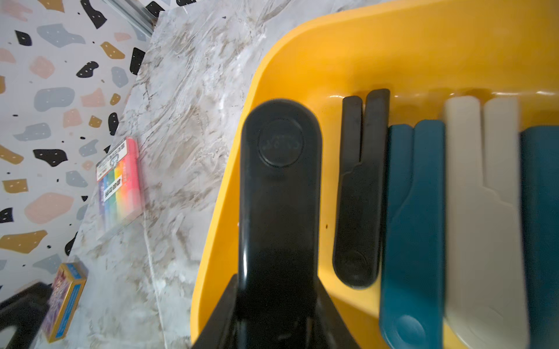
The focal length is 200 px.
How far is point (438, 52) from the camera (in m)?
0.13
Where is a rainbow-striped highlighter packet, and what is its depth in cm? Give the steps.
Position in the image: (121, 199)
Edges: (118, 144), (121, 229)
Size in pixels = √((121 − 118)² + (229 − 144)²) = 85 px
Physical size ≈ 13.6 cm
Distance = focal length × physical size / size in pixels = 200 × 13.6 / 85 = 32.0 cm
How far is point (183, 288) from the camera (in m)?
0.23
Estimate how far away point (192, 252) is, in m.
0.24
